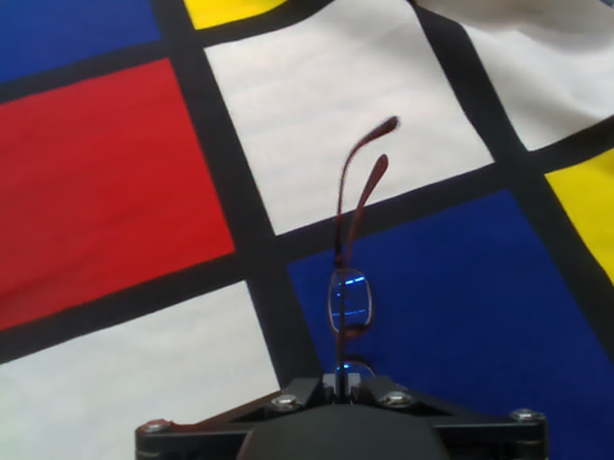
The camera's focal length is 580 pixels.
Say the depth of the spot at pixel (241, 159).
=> approximately 396 mm
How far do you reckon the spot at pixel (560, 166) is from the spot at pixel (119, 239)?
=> approximately 295 mm
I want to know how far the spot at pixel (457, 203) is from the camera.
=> approximately 375 mm
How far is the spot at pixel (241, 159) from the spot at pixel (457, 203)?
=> approximately 148 mm
